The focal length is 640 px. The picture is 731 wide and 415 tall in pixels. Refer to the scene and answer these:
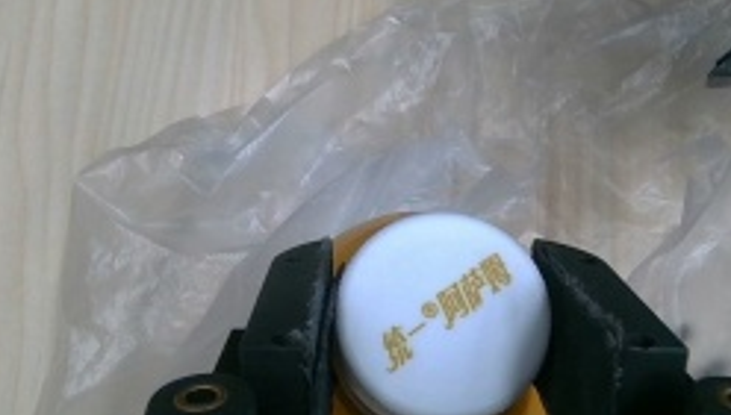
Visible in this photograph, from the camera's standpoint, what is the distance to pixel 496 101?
0.280 m

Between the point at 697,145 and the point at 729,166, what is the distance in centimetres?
1.6

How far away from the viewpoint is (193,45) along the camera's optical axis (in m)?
0.298

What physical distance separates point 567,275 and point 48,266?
0.234 m

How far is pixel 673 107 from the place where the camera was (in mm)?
263

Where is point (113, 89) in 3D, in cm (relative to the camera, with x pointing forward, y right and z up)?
(29.0, -11.2, 5.2)

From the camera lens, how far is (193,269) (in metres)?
0.206

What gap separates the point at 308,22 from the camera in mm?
302

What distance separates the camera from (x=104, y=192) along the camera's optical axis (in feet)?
0.705

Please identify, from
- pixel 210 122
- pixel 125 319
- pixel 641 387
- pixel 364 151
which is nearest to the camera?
pixel 641 387

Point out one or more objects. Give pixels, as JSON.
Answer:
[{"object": "cap", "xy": [440, 322]}]

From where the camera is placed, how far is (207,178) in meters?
0.222

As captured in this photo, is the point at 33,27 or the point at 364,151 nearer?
the point at 364,151

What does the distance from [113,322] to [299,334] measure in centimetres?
14.7

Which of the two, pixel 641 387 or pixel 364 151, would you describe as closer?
pixel 641 387

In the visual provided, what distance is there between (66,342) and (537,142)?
0.645ft

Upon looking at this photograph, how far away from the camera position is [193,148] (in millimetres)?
225

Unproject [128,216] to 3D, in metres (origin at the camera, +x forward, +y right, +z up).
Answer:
(0.212, -0.078, -0.003)
